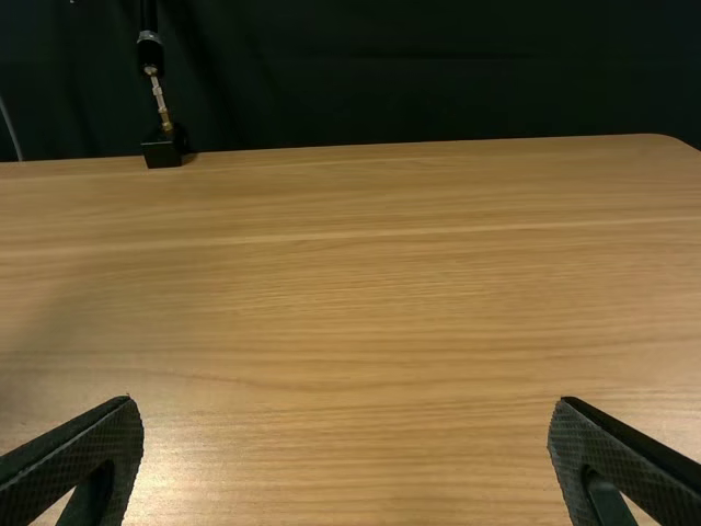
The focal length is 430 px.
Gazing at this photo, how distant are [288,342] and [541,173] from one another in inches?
15.05

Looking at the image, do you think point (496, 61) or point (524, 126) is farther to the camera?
point (524, 126)

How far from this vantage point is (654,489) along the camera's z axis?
63 mm

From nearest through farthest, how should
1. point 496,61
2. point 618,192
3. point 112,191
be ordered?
point 618,192
point 112,191
point 496,61

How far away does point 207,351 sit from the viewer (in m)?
0.303

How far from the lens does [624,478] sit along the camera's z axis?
2.73 inches

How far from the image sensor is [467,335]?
305 mm

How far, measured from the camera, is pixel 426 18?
1.964ft

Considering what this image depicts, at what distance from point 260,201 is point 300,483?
325 mm

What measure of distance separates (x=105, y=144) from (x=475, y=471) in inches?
29.89

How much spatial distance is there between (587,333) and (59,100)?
31.79 inches

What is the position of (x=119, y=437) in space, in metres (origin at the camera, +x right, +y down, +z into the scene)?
(-0.046, 0.035, 0.086)

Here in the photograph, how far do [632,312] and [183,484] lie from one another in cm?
32.8

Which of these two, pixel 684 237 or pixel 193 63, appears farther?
pixel 193 63

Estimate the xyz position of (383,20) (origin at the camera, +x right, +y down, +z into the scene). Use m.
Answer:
(0.058, -0.350, 0.603)

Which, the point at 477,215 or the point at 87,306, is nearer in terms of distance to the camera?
the point at 87,306

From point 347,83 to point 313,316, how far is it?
45.7 centimetres

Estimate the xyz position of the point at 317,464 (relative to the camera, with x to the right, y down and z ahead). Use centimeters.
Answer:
(-1.5, 11.0, 23.4)

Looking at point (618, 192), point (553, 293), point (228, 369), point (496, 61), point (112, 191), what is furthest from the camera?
point (496, 61)

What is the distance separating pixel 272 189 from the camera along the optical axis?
50.2 cm

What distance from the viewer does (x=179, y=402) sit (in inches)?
10.60

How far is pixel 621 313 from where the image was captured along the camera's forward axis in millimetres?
316

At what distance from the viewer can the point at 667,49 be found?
605 millimetres
